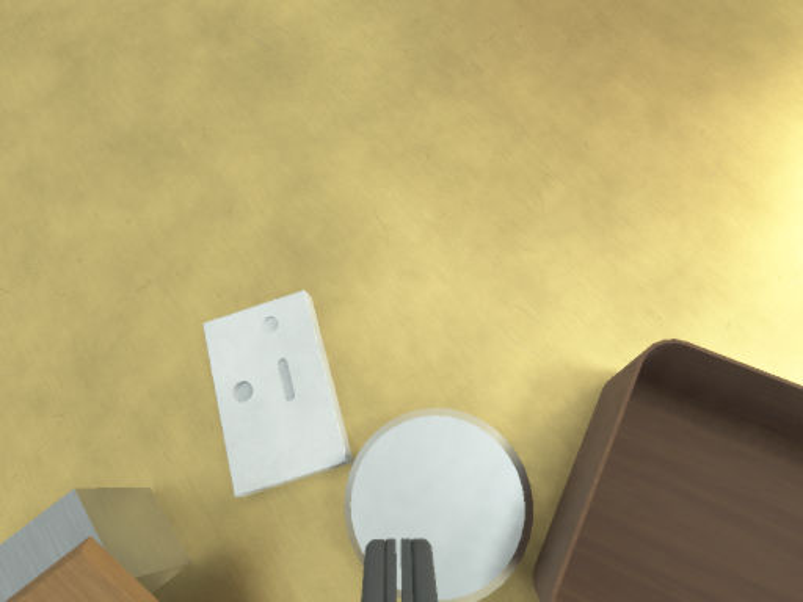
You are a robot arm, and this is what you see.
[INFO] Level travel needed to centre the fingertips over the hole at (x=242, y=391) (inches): 4.8
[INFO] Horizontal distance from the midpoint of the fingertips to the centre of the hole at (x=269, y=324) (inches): 5.2
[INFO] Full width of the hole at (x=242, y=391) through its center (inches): 0.4
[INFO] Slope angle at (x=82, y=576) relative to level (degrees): 33
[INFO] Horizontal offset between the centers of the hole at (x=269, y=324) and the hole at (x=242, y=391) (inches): 1.5
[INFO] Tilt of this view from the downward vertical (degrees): 19
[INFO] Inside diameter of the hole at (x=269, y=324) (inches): 0.4
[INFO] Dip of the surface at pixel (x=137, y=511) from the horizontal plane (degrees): 90
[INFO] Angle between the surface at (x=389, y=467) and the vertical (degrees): 90
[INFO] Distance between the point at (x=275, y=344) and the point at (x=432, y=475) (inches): 4.4
